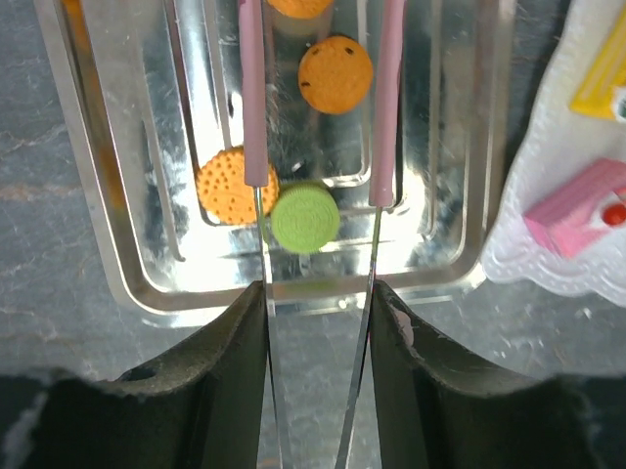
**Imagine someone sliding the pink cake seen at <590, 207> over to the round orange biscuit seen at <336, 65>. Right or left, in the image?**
Left.

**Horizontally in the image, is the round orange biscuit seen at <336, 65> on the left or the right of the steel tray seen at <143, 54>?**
Right.

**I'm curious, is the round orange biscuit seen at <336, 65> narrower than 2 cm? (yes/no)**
No.

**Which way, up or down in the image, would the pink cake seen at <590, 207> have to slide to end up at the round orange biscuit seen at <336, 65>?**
Up.

